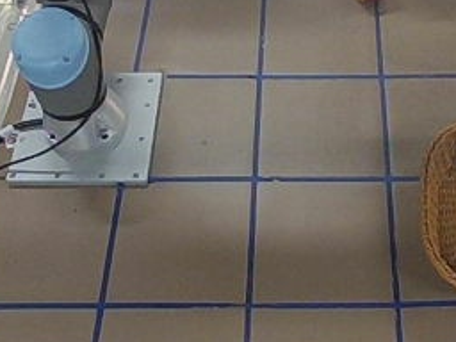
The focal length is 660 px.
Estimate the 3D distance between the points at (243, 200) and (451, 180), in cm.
36.9
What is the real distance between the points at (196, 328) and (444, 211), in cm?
45.8
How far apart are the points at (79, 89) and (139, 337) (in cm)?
41.4
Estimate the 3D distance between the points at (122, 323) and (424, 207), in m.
0.523
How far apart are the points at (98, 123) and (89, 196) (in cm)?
13.0
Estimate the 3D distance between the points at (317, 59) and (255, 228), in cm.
40.2
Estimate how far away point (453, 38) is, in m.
1.348
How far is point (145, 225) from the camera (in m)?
1.139
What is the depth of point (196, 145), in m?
1.221
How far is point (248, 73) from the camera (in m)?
1.305
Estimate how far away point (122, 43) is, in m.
1.347
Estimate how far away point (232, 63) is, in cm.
131.8
